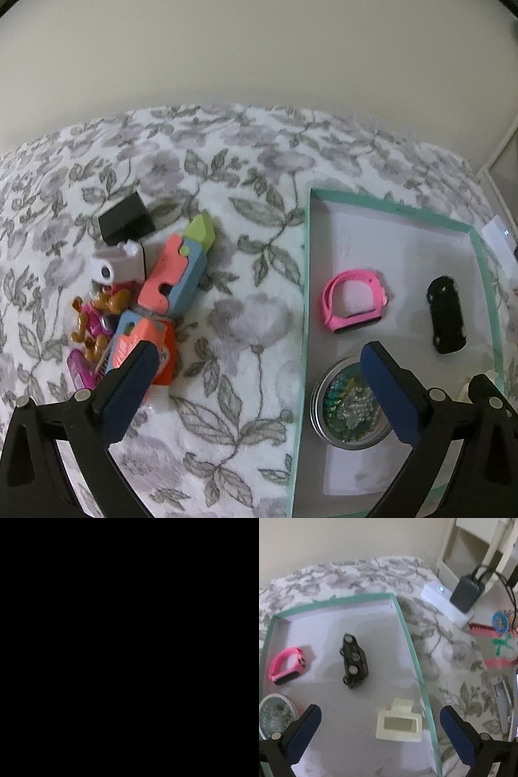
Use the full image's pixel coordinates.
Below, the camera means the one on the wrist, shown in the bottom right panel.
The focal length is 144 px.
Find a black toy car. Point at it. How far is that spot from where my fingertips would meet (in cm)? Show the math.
Where the fingertips would meet: pixel (380, 703), depth: about 12.9 cm
Black toy car: pixel (353, 661), depth: about 17.0 cm
Ahead = object depth - fingertip depth = 17.0 - 12.9 = 4.1 cm
Right of the fingertips: about -3.2 cm
Down from the fingertips: about -3.9 cm
Total distance = sqrt(ahead^2 + right^2 + down^2) = sqrt(4.1^2 + (-3.2)^2 + (-3.9)^2) = 6.5 cm
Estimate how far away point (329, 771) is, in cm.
13.9
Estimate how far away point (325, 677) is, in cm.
19.2
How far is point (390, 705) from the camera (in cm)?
18.1
